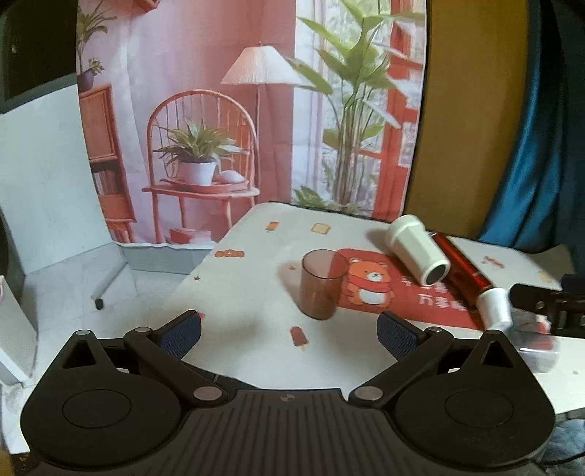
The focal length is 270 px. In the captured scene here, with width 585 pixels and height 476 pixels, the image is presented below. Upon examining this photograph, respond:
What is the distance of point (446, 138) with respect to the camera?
0.65 m

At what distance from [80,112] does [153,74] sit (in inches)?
14.45

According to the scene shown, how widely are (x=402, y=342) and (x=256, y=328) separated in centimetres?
31.8

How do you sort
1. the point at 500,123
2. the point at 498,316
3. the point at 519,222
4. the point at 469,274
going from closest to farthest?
the point at 498,316 < the point at 469,274 < the point at 500,123 < the point at 519,222

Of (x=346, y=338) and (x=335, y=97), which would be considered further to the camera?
(x=335, y=97)

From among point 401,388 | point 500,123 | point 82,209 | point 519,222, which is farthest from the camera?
point 82,209

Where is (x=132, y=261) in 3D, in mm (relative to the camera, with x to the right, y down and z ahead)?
(-754, 59, 1157)

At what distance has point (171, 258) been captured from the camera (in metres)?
1.11

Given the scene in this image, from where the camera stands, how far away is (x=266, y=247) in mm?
577

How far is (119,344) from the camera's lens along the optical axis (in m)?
0.08

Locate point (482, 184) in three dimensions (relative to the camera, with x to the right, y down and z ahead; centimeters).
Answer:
(53.1, -17.7, 60.2)

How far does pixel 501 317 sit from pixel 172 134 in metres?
1.01

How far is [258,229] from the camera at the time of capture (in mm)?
639

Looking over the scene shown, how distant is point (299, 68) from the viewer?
0.66 m

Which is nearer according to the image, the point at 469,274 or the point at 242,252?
the point at 469,274

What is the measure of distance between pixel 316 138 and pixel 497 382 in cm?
81.9

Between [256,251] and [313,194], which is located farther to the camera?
[313,194]

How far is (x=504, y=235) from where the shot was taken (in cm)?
60.1

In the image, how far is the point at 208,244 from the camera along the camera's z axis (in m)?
1.04

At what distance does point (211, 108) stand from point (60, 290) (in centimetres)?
119.8

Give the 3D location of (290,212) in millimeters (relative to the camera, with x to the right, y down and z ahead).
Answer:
(1, -95, 711)

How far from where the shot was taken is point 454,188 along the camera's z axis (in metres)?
0.69

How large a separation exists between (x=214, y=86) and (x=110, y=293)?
100.4 centimetres
